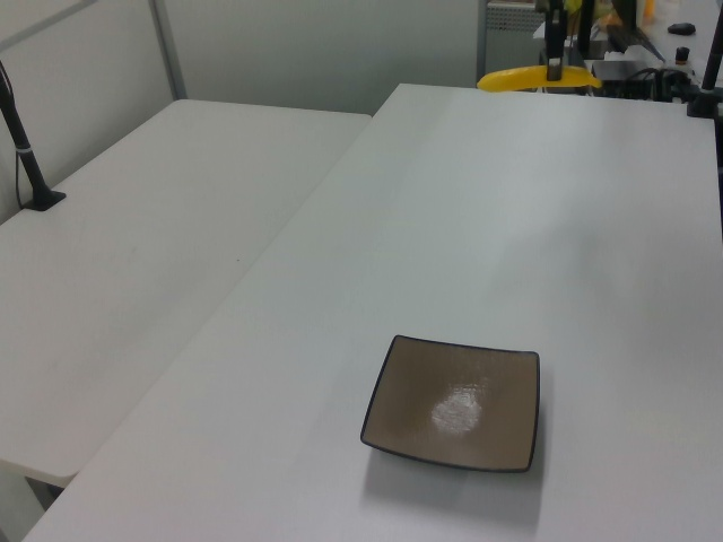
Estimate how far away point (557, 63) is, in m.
1.119
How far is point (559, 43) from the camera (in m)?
1.079
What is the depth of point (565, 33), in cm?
110.1
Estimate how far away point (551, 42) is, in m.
1.081
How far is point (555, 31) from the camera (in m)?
1.066
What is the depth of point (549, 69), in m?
1.133
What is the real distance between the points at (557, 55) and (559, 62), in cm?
2.9
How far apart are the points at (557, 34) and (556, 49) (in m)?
0.089
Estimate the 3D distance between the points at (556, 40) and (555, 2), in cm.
5.7
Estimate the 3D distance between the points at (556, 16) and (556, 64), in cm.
7.7
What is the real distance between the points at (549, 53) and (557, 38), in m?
0.027
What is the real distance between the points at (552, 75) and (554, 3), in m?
0.112
